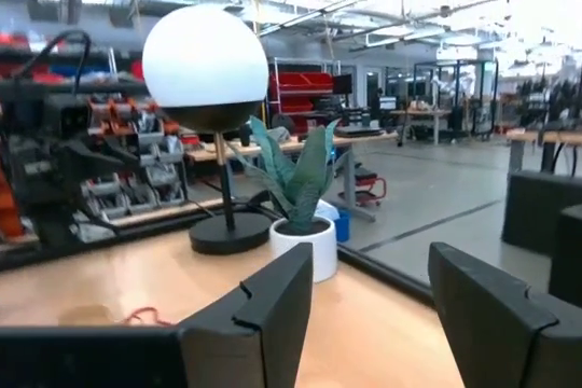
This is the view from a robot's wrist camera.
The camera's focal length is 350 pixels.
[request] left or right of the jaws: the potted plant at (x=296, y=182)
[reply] left
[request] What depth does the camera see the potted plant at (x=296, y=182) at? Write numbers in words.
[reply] forty-six centimetres
